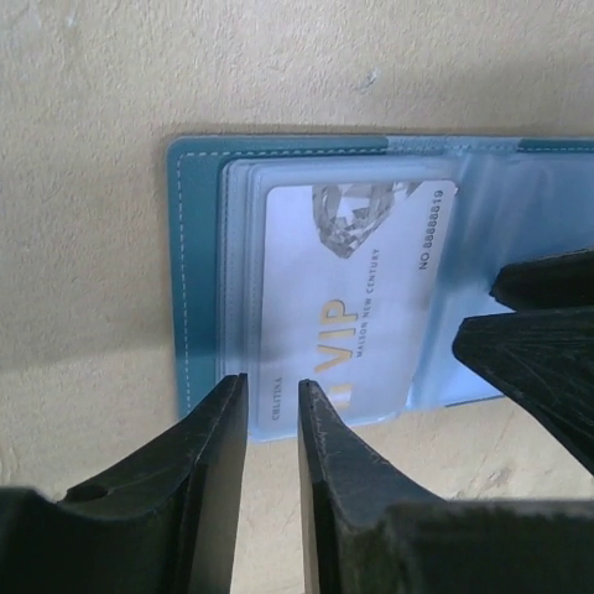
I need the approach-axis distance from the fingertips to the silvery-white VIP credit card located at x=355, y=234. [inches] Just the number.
1.3
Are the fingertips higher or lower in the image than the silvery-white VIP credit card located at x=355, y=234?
lower
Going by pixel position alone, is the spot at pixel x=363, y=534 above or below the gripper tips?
below
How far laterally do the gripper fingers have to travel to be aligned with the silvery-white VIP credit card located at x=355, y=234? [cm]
2.4 to the right
